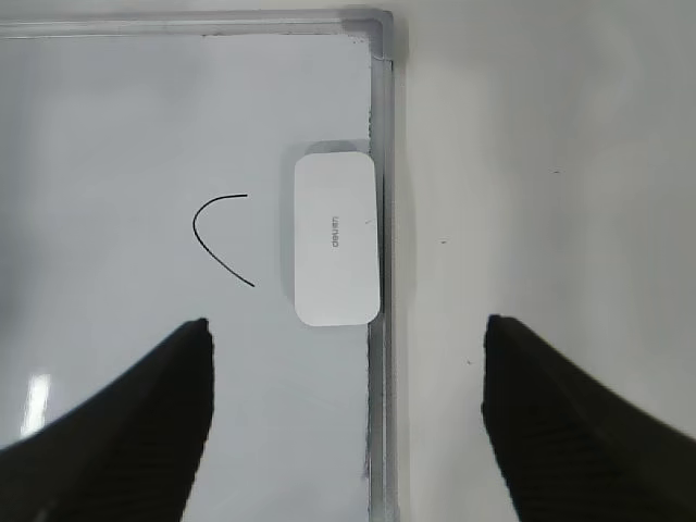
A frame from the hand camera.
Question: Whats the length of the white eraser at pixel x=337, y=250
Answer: 13.3 centimeters

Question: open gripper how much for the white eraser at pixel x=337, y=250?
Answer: 6.3 centimeters

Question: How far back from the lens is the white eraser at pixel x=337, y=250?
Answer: 40.5 centimeters

